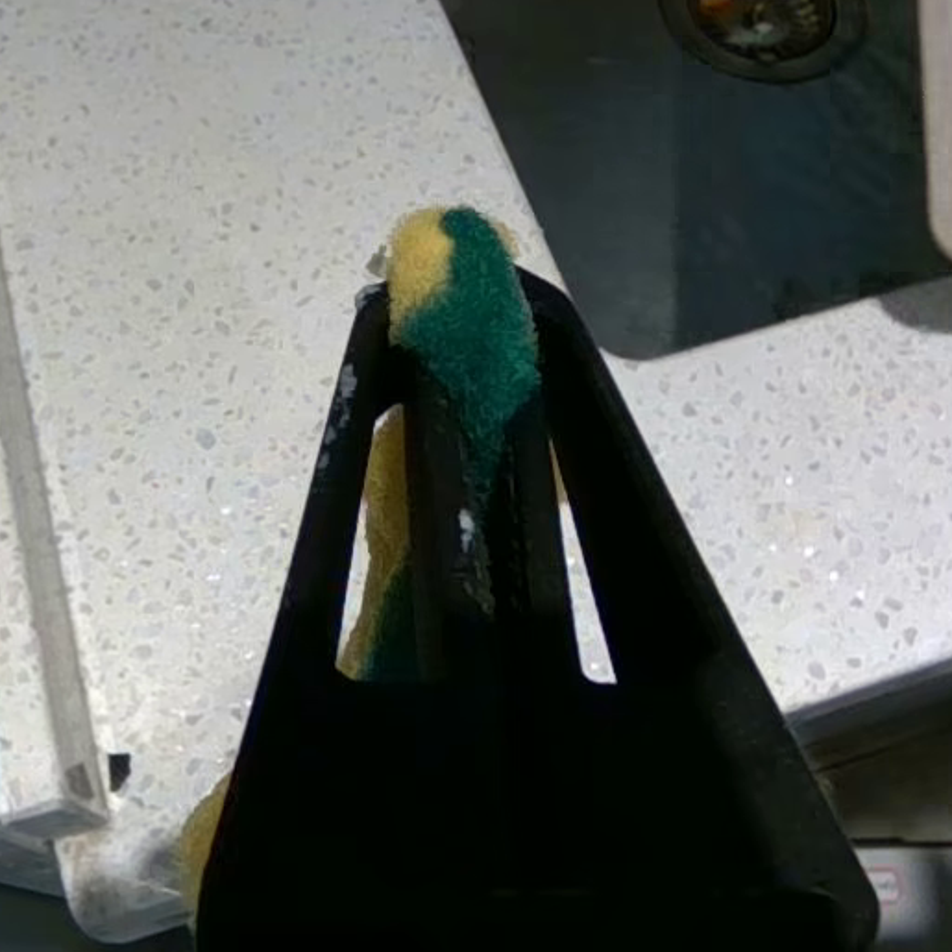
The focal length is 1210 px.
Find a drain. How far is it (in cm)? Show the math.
Position in the image: (764, 6)
Edges: (660, 3), (862, 3)
Size in pixels = 862 - 660 = 202 px
True size ≈ 11.9 cm
Distance = focal length × true size / size in pixels = 1210 × 11.9 / 202 = 71.3 cm
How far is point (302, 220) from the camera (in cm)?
36.1
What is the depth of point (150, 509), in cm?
31.9
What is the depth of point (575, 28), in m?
0.686
